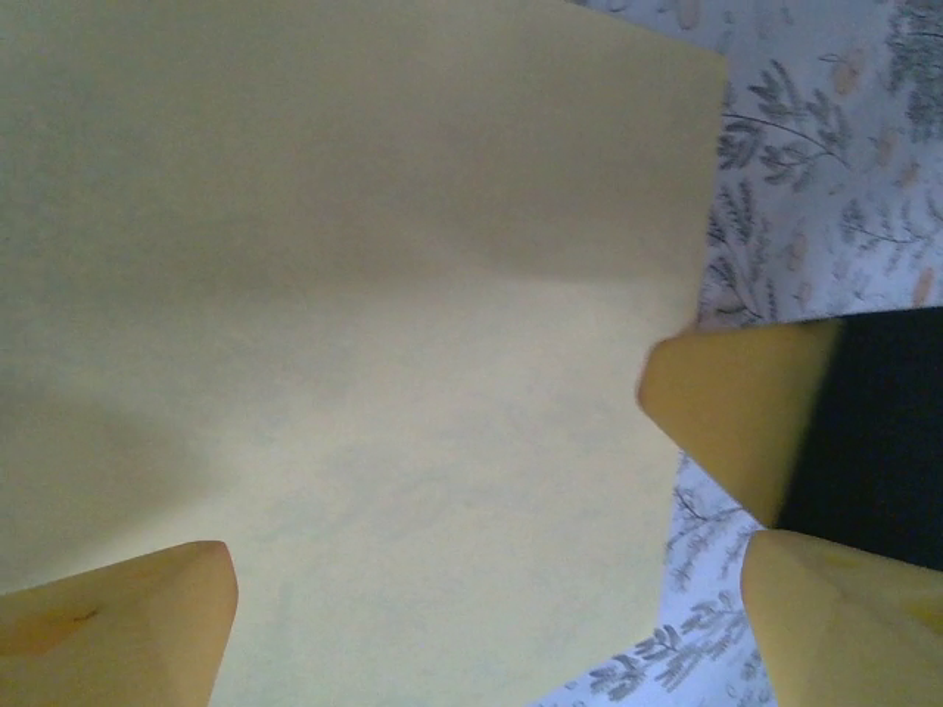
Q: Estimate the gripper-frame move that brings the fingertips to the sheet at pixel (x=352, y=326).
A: Left by 1.1 in, up by 1.0 in, forward by 1.5 in
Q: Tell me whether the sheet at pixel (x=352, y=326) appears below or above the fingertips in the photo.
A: Above
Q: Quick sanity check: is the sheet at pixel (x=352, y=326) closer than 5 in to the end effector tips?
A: Yep
